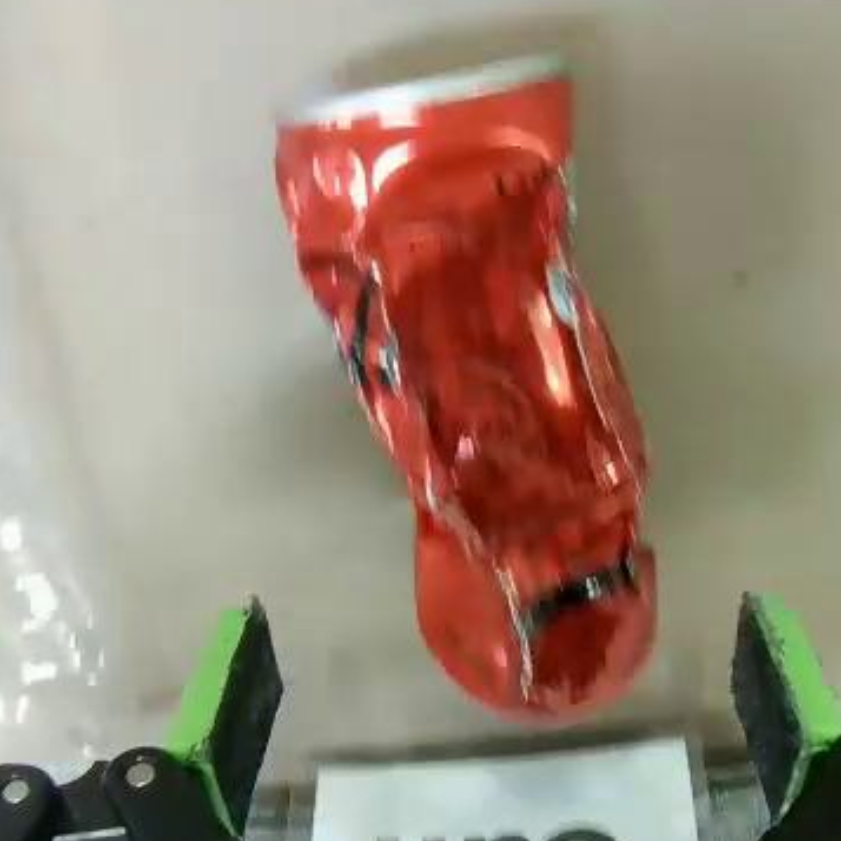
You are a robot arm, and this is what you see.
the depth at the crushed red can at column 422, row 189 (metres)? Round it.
Close to 0.12 m.

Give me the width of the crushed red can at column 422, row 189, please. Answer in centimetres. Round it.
5 cm wide.

